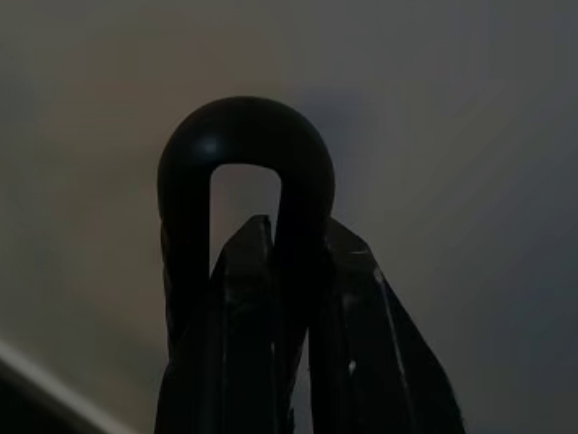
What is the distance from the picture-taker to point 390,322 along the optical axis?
0.081 m

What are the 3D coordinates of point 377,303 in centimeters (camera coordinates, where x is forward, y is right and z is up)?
(8.4, 1.1, -1.0)

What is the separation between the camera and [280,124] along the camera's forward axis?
8.1 centimetres

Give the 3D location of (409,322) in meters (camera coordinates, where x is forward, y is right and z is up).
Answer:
(0.082, 0.014, -0.013)

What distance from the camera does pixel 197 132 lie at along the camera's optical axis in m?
0.083

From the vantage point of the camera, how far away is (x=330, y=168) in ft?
0.281

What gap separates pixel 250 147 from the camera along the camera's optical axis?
0.081 metres

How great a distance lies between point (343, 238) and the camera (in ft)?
0.312

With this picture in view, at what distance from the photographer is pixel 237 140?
0.265 ft

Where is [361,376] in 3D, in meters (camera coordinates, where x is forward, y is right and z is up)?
(0.074, 0.008, -0.017)

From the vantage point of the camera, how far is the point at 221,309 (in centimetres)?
8.3

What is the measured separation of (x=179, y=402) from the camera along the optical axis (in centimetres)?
7.1
